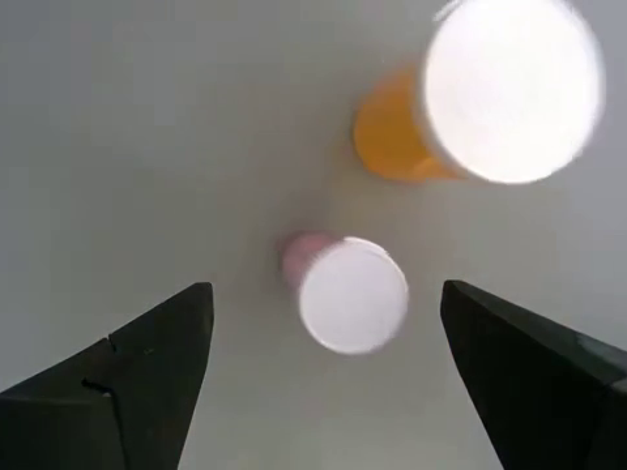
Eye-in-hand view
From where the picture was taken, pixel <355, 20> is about 0.16 meters away.
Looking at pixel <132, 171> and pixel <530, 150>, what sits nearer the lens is pixel <530, 150>.
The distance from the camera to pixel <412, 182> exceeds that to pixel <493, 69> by 0.07 meters.
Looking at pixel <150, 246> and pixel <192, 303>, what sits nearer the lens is pixel <192, 303>.
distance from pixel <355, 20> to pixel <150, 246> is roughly 0.11 meters
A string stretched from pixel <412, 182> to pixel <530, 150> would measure 0.07 meters.
